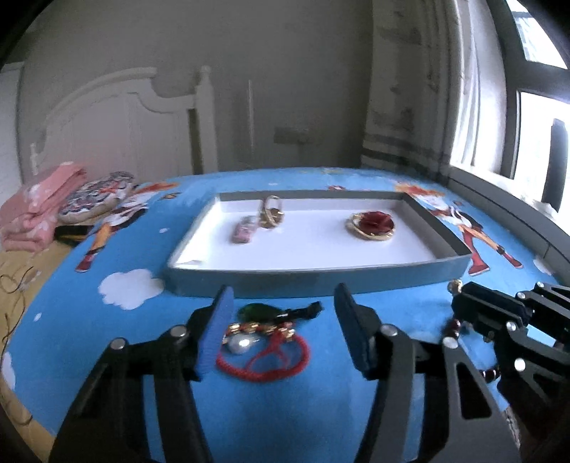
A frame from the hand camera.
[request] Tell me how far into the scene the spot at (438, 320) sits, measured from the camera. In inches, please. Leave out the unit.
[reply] 5.6
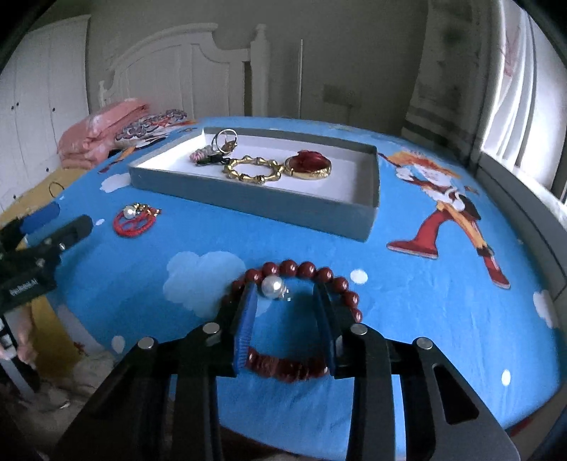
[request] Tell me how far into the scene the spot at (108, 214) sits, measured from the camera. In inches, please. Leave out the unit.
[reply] 7.8
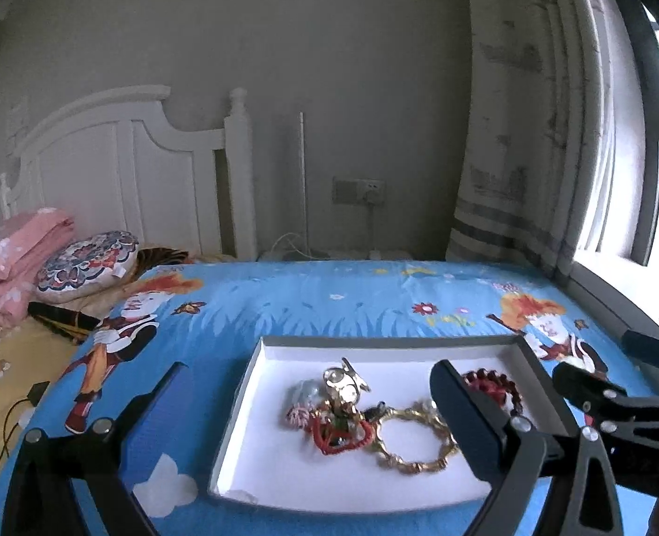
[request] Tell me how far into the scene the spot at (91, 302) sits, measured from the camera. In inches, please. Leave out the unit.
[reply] 20.8
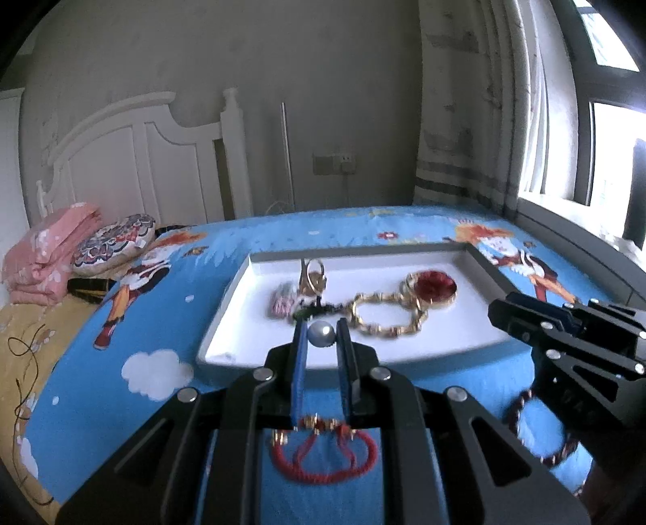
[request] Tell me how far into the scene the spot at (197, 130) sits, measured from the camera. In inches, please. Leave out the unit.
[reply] 31.1
